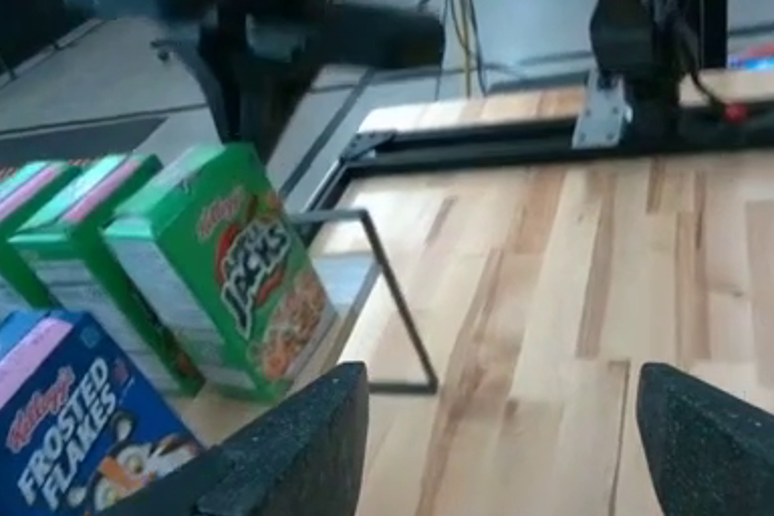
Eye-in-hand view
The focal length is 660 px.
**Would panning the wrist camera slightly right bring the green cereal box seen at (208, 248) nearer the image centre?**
no

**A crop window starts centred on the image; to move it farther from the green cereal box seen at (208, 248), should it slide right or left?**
right

